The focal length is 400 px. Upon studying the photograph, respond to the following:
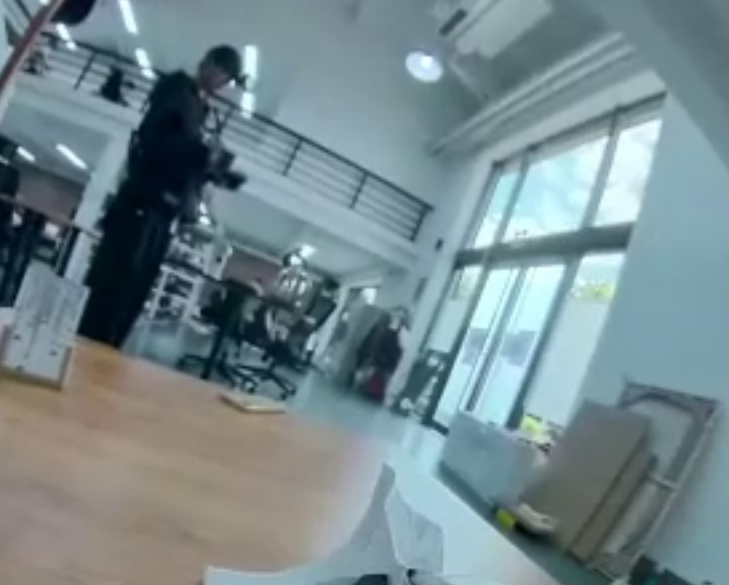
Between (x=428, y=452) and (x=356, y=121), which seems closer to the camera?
(x=428, y=452)

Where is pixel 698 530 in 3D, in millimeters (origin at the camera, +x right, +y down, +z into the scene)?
(1846, 1229, 1557)

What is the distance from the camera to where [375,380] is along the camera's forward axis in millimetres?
5268

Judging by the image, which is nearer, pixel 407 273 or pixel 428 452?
pixel 428 452

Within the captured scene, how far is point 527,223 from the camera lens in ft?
15.694

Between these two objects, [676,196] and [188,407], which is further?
[676,196]

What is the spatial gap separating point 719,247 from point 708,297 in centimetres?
39.3

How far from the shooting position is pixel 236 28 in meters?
5.331

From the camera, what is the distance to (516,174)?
544.5cm

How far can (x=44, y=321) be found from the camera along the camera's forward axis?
483mm

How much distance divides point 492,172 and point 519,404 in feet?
11.938

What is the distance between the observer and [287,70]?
5695 millimetres

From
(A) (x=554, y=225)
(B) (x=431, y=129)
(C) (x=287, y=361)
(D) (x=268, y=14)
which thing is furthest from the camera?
(B) (x=431, y=129)

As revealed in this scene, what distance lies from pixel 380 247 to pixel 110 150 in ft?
13.834

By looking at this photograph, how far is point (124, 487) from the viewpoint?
315 mm

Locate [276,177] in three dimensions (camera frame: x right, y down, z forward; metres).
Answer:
(-1.304, -1.727, 6.054)

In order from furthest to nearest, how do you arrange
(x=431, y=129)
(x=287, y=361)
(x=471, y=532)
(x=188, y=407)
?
1. (x=431, y=129)
2. (x=287, y=361)
3. (x=188, y=407)
4. (x=471, y=532)

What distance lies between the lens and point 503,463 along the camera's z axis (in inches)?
102.04

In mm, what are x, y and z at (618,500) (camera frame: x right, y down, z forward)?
(1519, 1192, 1934)

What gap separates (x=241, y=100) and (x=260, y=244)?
219.8 centimetres

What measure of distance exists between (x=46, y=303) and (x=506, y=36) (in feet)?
18.365

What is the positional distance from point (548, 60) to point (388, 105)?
2.399 metres

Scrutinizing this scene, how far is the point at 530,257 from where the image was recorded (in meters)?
4.450
